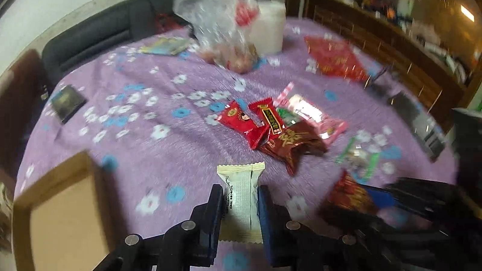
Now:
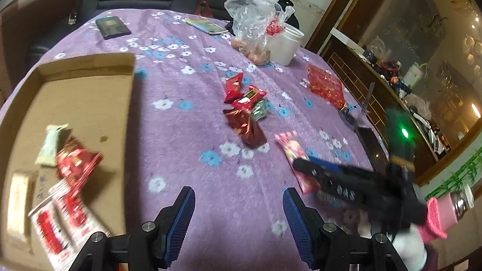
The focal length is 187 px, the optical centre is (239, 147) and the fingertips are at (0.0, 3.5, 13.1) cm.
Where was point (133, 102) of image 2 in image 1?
[115, 216]
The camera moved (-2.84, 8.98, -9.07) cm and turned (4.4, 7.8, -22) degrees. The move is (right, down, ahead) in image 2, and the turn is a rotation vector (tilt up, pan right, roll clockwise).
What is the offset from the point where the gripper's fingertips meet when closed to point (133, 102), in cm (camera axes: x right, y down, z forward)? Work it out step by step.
Same point in image 1: (115, 216)
Lens distortion: too large to triangulate
Estimated depth ≈ 22.8 cm
Right of the camera ≈ -14.8 cm
Down from the camera ≈ -6.4 cm
Offset = (right, down, depth) - fingertips = (-14.8, -6.4, 22.8) - (0.0, 3.5, 13.1) = (-14.8, -9.9, 9.7) cm
Between the fingers? no
